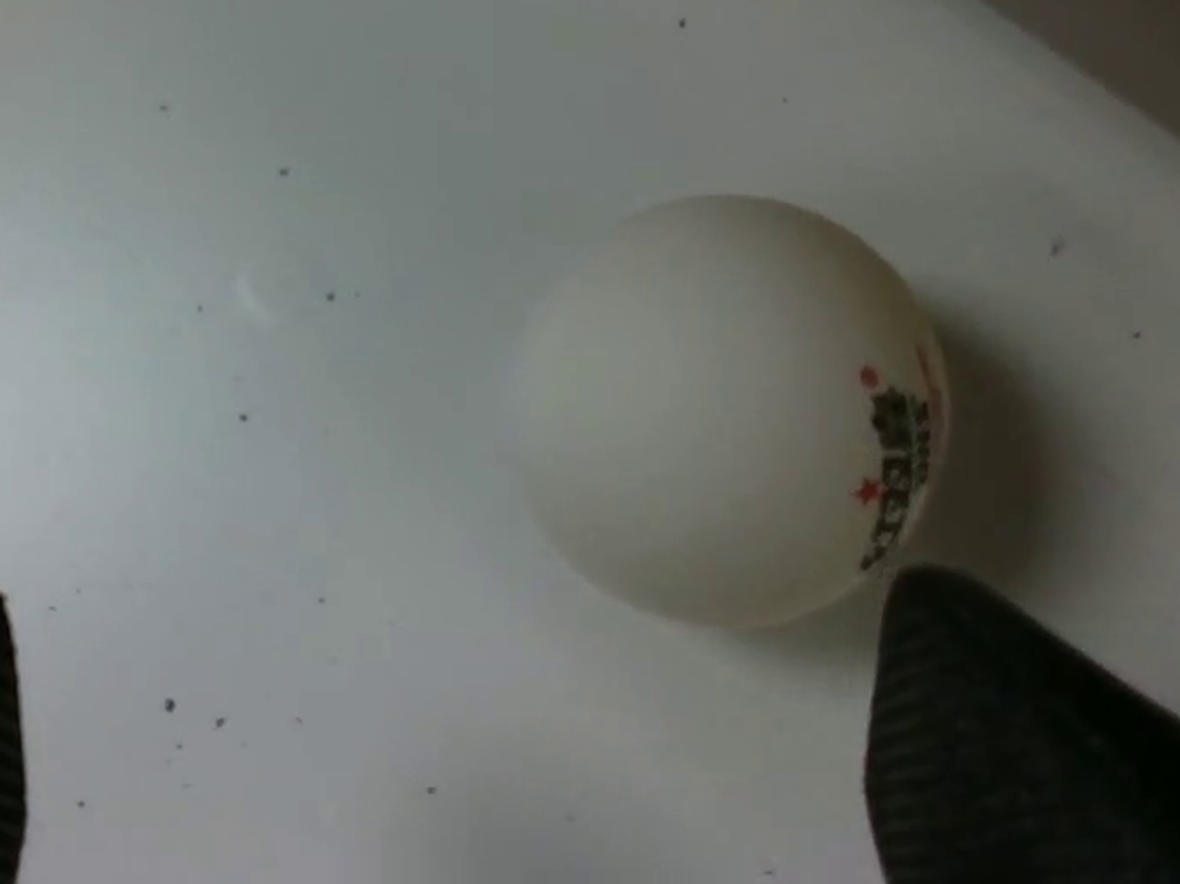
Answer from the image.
- width (the table tennis ball located at (x=730, y=409)): 4.0 cm
- sensor-to-table tennis ball located at (x=730, y=409) distance: 13.7 cm
